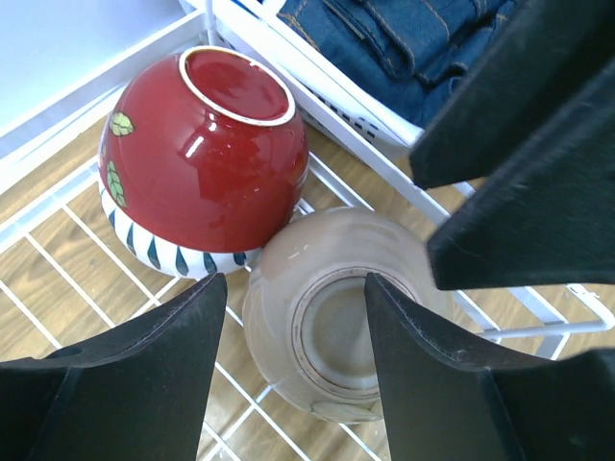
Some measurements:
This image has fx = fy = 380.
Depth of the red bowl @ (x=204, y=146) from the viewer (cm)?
16.6 cm.

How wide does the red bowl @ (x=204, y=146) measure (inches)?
3.8 in.

